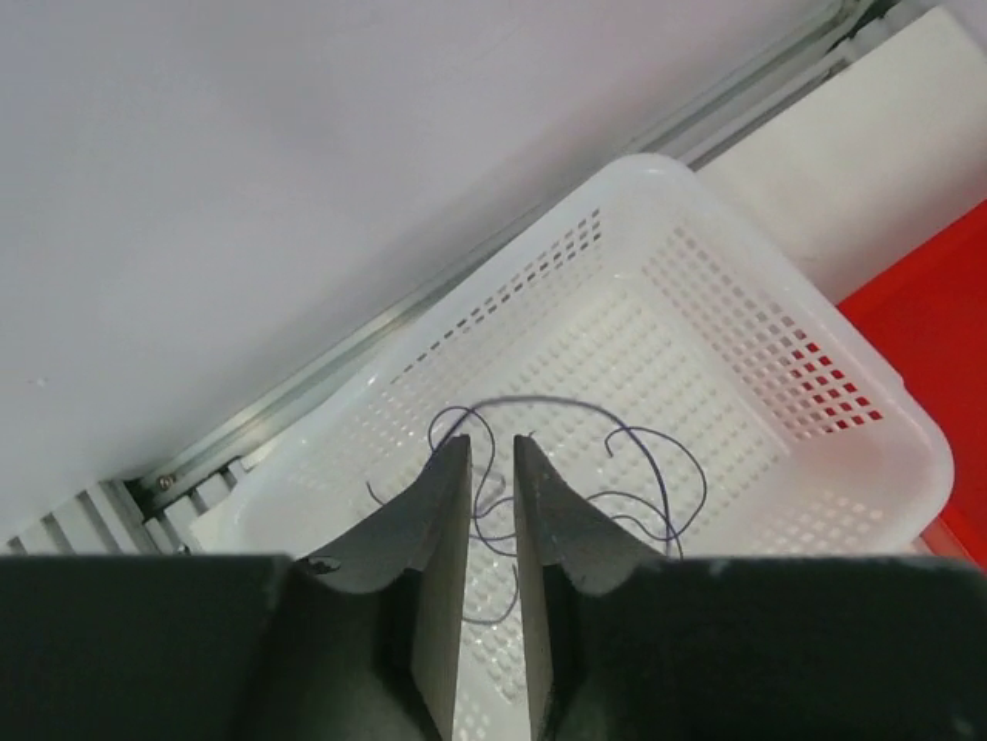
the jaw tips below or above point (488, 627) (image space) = above
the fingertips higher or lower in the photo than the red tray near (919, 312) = lower
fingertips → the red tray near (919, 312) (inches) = 17.3
